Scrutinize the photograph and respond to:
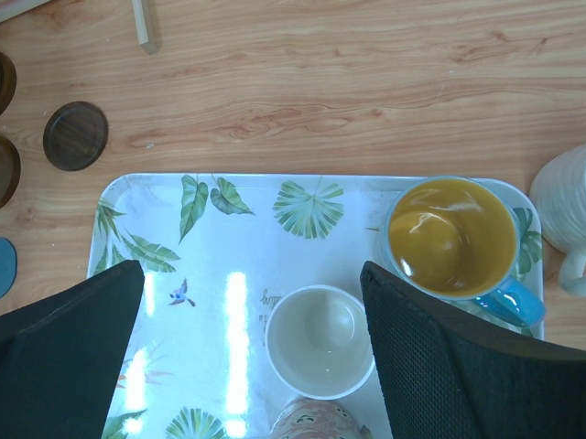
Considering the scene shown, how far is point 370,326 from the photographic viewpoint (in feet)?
0.449

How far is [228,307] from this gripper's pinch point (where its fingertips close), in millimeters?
270

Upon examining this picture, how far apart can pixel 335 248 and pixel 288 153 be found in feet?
0.375

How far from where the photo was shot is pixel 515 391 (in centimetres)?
6.0

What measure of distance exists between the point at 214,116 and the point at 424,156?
231mm

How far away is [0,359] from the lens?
67mm

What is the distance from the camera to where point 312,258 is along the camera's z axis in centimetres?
39.7

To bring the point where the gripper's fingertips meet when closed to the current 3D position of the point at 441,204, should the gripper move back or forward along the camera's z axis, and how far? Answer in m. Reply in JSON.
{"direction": "forward", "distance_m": 0.180}

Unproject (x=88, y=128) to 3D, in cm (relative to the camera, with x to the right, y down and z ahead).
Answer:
(-25.2, -11.2, 46.5)

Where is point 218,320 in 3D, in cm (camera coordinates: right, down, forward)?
(-7.8, 10.5, 40.4)

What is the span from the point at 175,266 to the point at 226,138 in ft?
0.503

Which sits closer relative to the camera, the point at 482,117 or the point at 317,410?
the point at 317,410

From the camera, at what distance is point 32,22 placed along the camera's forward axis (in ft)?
1.674

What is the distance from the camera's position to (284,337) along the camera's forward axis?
1.004 feet

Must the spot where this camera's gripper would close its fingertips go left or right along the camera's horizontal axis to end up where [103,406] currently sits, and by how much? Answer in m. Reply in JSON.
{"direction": "left", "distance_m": 0.039}

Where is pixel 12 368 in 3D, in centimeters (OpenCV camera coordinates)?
(-5.3, 2.8, 7.0)

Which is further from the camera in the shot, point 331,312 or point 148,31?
point 148,31

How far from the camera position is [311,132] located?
0.425m

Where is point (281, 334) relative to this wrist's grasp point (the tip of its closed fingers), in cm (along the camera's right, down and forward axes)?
(0.8, 7.0, 15.6)

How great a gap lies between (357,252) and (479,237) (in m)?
0.110

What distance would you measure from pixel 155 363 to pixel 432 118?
38.4 centimetres

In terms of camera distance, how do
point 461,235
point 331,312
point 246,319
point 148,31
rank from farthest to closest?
point 148,31, point 246,319, point 461,235, point 331,312

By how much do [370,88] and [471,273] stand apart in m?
0.213

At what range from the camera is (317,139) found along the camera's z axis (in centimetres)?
42.3

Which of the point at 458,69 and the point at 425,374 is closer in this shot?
the point at 425,374

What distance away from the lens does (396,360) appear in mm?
110

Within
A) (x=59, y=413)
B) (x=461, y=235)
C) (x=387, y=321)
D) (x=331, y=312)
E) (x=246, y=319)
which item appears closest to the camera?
(x=59, y=413)
